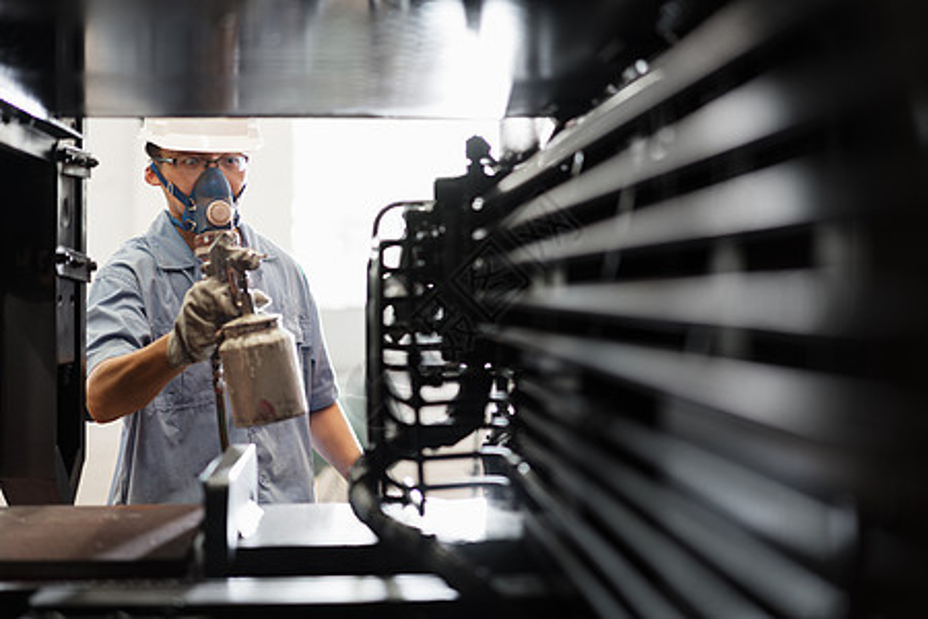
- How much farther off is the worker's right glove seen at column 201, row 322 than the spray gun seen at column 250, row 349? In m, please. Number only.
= 0.30
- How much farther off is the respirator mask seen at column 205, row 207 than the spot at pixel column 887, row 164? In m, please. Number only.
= 1.14
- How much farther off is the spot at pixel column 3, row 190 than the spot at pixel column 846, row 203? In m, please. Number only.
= 0.76
